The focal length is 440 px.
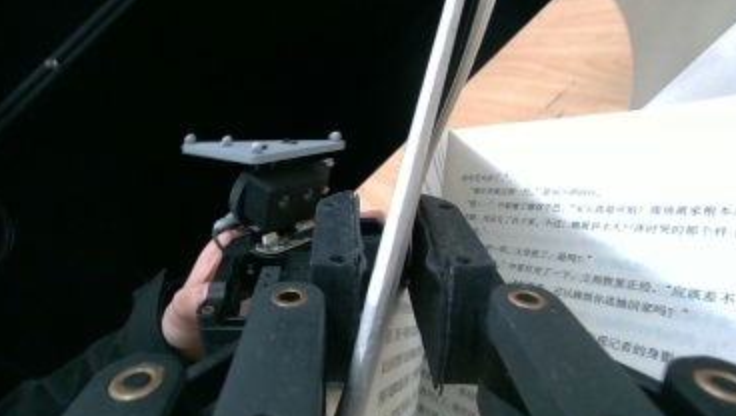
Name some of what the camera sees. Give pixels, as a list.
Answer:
- printed page [625, 233]

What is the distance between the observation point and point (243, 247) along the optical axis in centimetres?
24.1

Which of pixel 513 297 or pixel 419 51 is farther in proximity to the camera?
pixel 419 51

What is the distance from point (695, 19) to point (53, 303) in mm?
1460

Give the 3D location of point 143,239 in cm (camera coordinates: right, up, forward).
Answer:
(-63.0, -8.7, 118.6)

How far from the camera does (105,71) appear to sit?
1024 millimetres

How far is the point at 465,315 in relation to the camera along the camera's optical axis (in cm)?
7.7

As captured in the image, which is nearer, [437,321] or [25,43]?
[437,321]

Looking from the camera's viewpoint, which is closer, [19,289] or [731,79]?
[731,79]

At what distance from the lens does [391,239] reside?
0.085m

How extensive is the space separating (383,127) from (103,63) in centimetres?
74.2

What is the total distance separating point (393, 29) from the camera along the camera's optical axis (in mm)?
1174

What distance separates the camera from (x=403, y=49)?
120.0cm

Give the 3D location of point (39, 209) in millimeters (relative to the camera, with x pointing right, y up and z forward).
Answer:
(-852, -3, 1079)

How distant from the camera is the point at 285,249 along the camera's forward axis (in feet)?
0.794

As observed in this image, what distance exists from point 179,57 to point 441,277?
116.0cm

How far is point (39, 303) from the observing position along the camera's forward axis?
1.160m

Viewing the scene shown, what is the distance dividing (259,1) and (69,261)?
862mm
